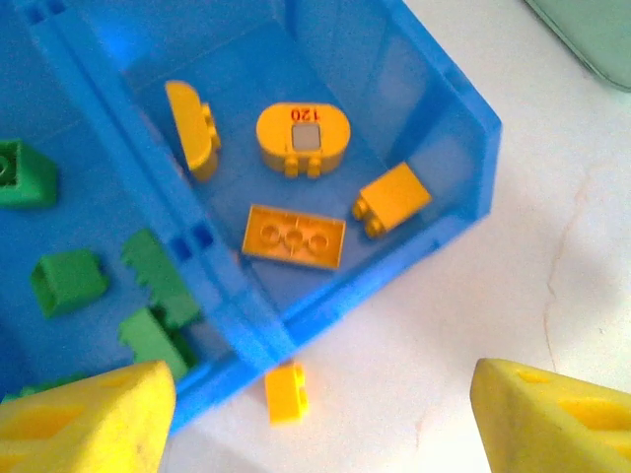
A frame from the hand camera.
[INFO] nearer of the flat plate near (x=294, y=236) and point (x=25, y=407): Point (x=25, y=407)
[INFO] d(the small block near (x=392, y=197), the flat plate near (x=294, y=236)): 3 inches
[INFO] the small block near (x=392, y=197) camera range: 10 inches
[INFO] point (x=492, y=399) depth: 3 inches
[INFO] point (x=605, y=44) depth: 12 inches
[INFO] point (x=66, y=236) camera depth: 10 inches
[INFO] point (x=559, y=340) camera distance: 11 inches
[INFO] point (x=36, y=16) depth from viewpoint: 7 inches
